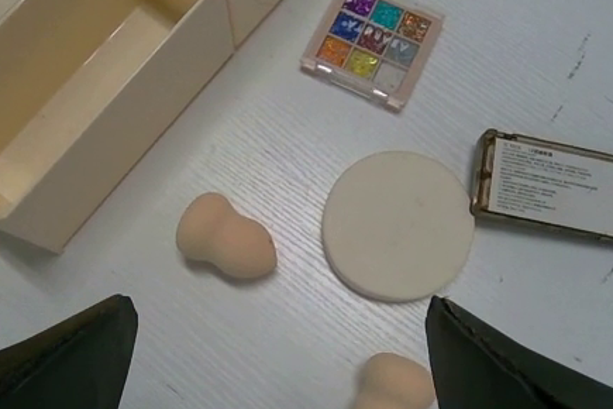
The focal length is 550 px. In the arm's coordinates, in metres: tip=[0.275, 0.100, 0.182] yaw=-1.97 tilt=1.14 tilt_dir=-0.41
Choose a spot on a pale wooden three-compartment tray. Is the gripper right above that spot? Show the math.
Pale wooden three-compartment tray: pixel (35, 40)
Where the gripper would land: (285, 351)
Offset right in the picture: about -0.138 m
Offset up in the picture: about 0.162 m
Picture right, in the arm's axes = (cos(yaw), sin(yaw)) = (cos(-1.97), sin(-1.97)) = (-0.389, -0.921)
Picture up, in the arm's axes = (-sin(yaw), cos(yaw)) = (0.921, -0.389)
Move = offset right * picture right + offset up * picture up = -0.138 * (-0.389, -0.921) + 0.162 * (0.921, -0.389) = (0.203, 0.064) m
Target = tip + move = (0.275, 0.100) + (0.203, 0.064) = (0.478, 0.164) m
Length of the move = sqrt(0.203^2 + 0.064^2) = 0.213 m
Lined up (within 0.02 m)? 0.213 >= 0.02, so no
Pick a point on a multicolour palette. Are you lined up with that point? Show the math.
Multicolour palette: pixel (369, 47)
Where the gripper would land: (285, 351)
Offset right in the picture: about 0.050 m
Offset up in the picture: about 0.189 m
Picture right, in the arm's axes = (cos(yaw), sin(yaw)) = (cos(-1.97), sin(-1.97)) = (-0.389, -0.921)
Picture up, in the arm's axes = (-sin(yaw), cos(yaw)) = (0.921, -0.389)
Move = offset right * picture right + offset up * picture up = 0.050 * (-0.389, -0.921) + 0.189 * (0.921, -0.389) = (0.155, -0.120) m
Target = tip + move = (0.275, 0.100) + (0.155, -0.120) = (0.430, -0.020) m
Length of the move = sqrt(0.155^2 + (-0.120)^2) = 0.196 m
Lined up (within 0.02 m)? 0.196 >= 0.02, so no
